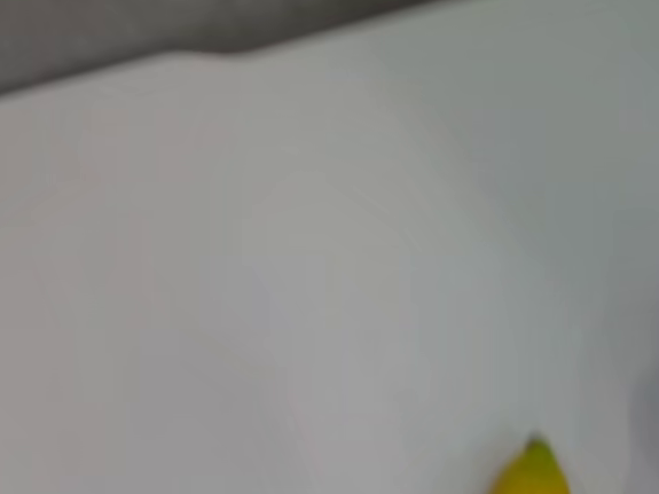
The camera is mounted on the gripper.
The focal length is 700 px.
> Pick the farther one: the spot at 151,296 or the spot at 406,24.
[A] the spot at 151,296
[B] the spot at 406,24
B
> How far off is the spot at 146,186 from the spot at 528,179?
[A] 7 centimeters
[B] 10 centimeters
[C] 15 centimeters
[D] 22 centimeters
D
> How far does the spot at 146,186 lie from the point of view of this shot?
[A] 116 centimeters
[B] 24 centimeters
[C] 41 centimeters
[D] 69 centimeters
C
